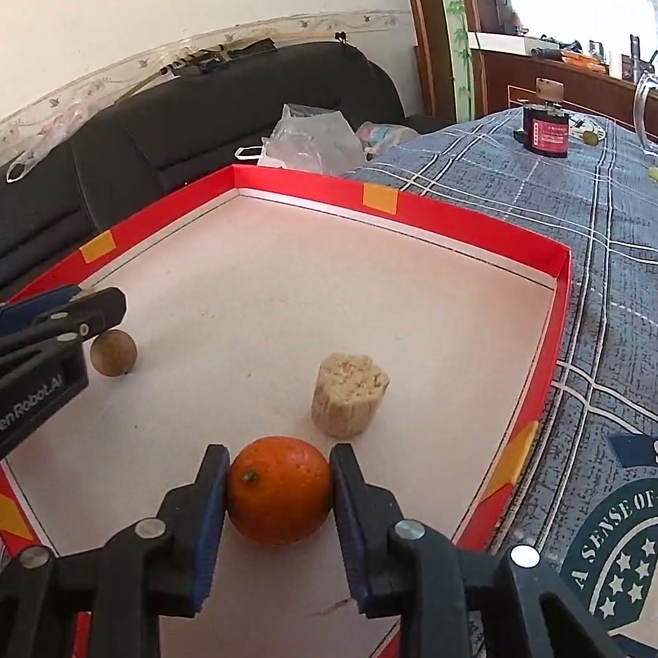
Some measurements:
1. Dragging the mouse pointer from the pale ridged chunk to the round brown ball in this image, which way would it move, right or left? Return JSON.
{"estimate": "left"}
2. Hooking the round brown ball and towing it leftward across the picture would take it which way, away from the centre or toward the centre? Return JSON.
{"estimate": "away from the centre"}
